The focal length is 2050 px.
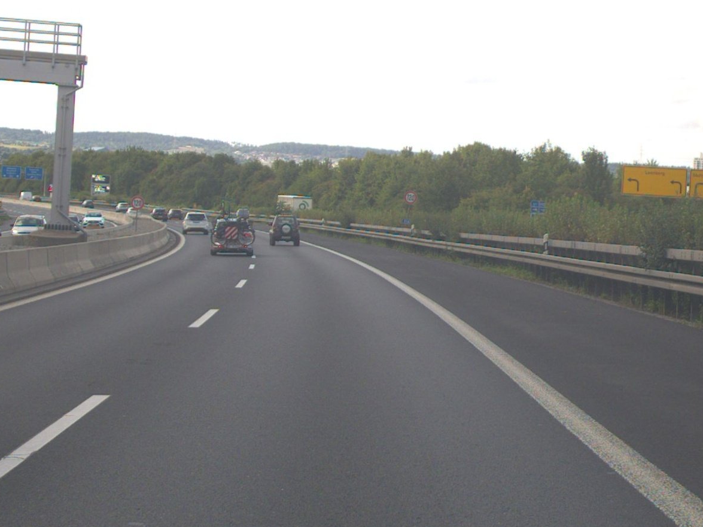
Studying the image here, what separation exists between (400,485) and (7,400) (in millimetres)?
6394

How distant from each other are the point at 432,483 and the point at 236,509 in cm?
166

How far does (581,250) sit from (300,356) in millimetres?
32375

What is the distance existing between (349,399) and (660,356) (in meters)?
6.96

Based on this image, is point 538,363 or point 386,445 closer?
point 386,445

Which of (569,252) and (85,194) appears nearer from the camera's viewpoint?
(569,252)

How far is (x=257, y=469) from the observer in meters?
12.8

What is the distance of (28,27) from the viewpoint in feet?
210

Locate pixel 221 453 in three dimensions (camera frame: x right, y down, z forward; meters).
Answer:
(-0.87, 1.26, 13.76)

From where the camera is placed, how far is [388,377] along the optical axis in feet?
67.0

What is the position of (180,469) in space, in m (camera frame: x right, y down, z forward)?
(-1.05, 1.26, 12.64)

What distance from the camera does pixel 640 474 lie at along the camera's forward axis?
12.7m

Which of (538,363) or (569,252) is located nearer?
(538,363)

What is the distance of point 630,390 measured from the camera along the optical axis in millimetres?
18901

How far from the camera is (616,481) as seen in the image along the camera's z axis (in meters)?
12.3

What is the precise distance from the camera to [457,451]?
1374cm

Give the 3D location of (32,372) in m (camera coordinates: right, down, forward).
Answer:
(-3.20, 1.09, 20.66)

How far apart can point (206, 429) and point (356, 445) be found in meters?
1.72

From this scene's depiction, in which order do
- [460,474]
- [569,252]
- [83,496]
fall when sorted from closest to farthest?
[83,496] < [460,474] < [569,252]

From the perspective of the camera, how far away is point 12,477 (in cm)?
1234

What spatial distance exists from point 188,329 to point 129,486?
1673cm

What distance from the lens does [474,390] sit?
18784 mm

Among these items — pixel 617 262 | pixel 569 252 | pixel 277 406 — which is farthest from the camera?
pixel 569 252
